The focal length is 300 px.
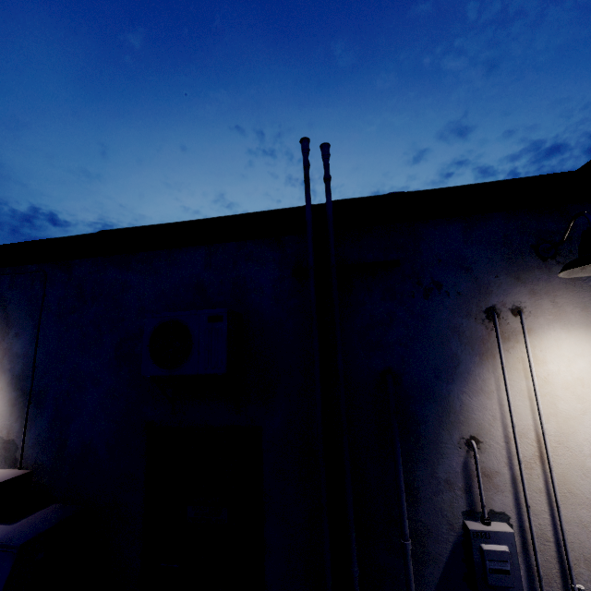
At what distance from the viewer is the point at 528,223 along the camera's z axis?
2576mm

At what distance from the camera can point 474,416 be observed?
238cm

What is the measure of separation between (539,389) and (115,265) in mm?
4179

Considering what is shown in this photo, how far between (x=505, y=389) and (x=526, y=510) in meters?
0.85

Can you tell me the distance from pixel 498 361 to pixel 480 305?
0.48 metres

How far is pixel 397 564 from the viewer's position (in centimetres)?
228

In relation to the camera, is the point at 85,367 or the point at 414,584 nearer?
the point at 414,584

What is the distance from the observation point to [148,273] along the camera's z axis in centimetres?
319

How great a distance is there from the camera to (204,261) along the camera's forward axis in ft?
10.1

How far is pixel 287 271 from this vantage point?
114 inches

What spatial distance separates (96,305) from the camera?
3.24m

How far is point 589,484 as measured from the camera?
2160 millimetres

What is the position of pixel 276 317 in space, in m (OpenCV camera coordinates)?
(-0.18, 0.21, 2.84)

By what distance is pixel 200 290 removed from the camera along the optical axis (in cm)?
304

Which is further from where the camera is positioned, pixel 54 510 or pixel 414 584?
pixel 54 510

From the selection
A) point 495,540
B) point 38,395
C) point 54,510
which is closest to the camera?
point 495,540

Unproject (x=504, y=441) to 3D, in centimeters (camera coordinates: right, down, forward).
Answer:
(163, 114, 231)

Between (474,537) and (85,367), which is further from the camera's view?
(85,367)

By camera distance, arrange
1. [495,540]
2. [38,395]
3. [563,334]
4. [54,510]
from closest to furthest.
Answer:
[495,540], [563,334], [54,510], [38,395]

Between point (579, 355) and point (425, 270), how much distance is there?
51.8 inches

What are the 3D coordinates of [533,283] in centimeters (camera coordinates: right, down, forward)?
(199, -10, 248)

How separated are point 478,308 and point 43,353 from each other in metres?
4.42

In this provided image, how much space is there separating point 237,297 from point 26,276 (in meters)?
2.67
